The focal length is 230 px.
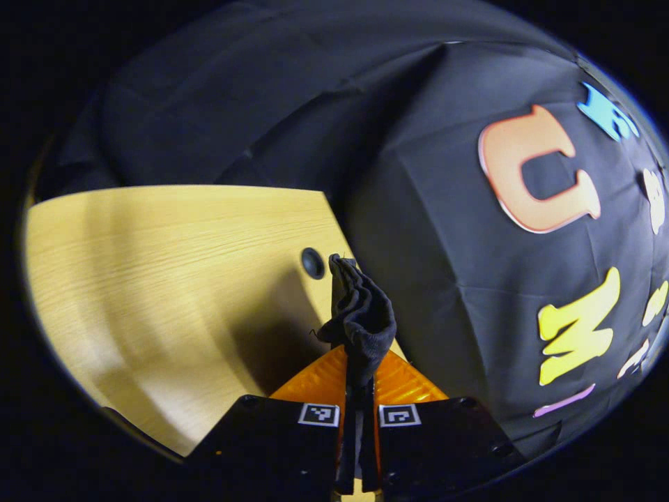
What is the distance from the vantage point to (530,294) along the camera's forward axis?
329mm

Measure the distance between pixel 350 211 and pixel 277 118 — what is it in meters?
0.316

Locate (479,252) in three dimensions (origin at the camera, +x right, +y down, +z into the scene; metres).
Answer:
(0.280, 0.001, 0.368)

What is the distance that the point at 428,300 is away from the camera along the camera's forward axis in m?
0.427

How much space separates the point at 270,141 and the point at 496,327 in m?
0.736

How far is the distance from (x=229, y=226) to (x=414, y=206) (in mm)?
329

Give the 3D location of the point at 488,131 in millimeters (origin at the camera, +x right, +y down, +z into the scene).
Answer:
(303, -287, 315)

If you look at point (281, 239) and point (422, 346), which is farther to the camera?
point (422, 346)

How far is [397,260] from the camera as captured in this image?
44.3 centimetres

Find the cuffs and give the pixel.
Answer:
(358, 314)

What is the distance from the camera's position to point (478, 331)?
38.8 cm

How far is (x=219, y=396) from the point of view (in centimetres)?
13.6

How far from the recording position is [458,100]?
31.2 centimetres

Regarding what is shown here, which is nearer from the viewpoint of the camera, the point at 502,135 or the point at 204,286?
the point at 204,286

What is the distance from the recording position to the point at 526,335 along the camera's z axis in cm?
33.6

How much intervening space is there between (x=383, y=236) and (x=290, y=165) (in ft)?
1.002

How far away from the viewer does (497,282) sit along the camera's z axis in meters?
0.360

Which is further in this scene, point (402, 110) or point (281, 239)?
point (402, 110)
